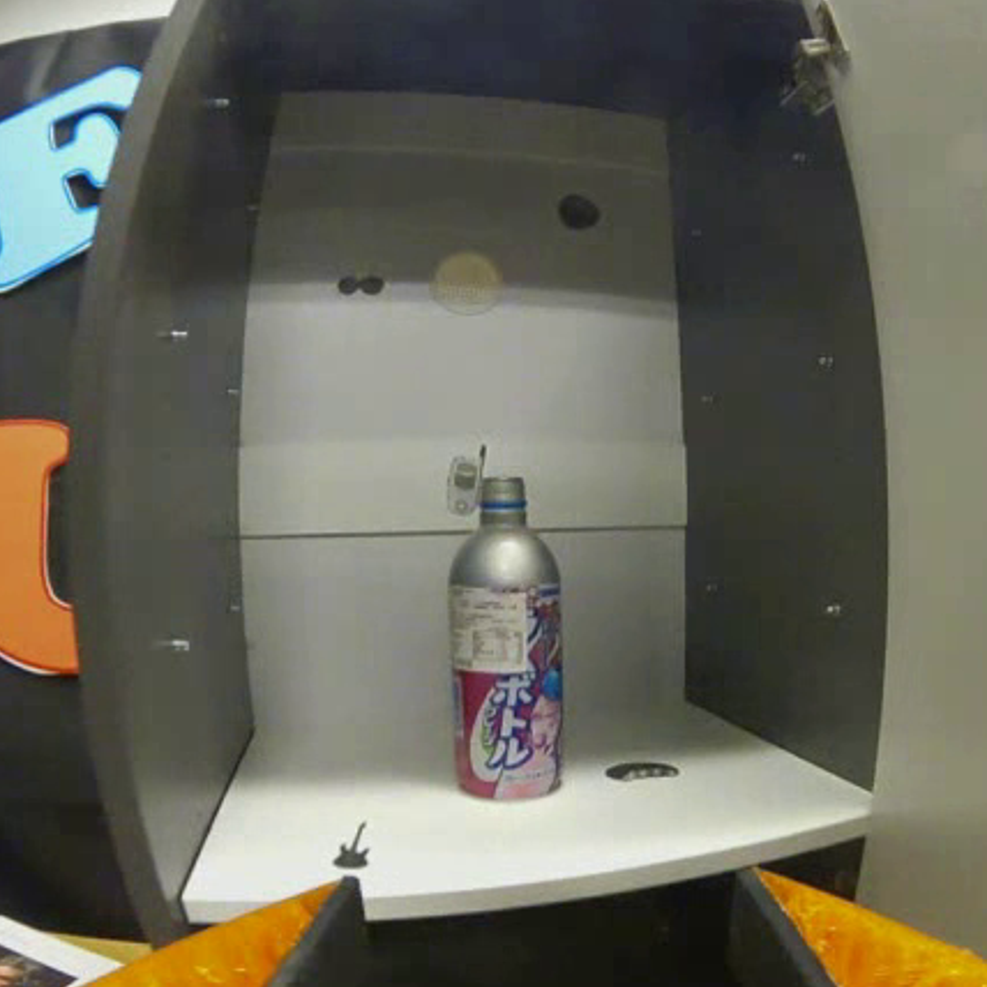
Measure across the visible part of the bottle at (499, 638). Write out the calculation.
Real span ≈ 6.1 cm
Edges: (448, 638), (561, 638)
Apparent span = 561 − 448 = 113 px
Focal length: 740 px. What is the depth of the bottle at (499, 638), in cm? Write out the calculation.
Depth = focal length × real span ÷ apparent span = 740 × 6.1 ÷ 113 = 39.9 cm
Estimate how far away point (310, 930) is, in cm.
11.7
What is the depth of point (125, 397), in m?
0.24
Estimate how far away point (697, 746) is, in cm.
48.3
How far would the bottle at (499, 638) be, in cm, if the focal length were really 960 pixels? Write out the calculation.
Depth = focal length × real span ÷ apparent span = 960 × 6.1 ÷ 113 = 51.8 cm
